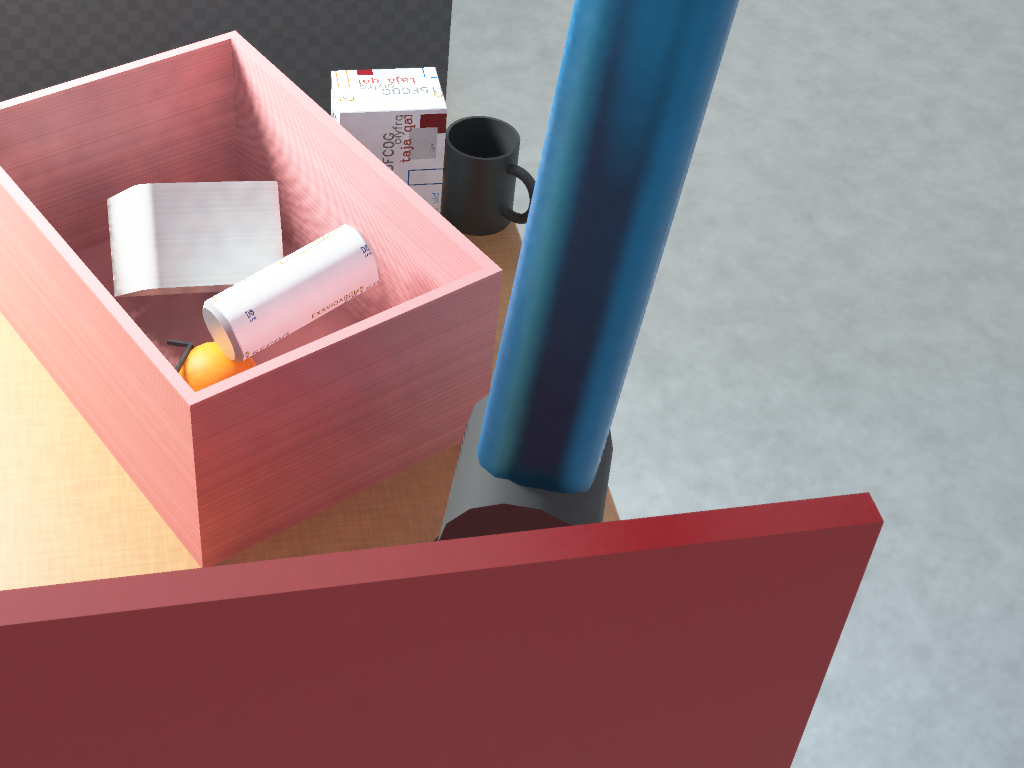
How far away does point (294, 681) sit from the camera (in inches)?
30.18

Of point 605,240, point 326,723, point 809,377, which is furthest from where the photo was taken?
point 809,377

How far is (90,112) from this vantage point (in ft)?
4.25

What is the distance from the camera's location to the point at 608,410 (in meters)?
0.96

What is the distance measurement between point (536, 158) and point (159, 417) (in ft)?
6.75

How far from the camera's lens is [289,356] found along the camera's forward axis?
1064 mm

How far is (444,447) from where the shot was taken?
1244mm

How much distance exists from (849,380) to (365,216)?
61.96 inches

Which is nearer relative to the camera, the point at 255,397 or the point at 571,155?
the point at 571,155

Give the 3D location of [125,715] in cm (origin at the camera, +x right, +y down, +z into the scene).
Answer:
(-18.7, 16.1, 75.6)

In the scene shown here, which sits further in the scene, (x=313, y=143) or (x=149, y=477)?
(x=313, y=143)

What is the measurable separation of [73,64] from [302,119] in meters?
0.49

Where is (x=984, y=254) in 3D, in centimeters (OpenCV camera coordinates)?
(89.8, -24.6, 296.5)

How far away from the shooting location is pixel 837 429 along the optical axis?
2.59 m

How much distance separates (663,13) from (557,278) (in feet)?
0.59

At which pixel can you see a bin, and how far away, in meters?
(192,236), 1.216 meters

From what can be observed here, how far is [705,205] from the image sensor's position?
3.00 m

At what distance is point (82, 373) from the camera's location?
119.3 cm
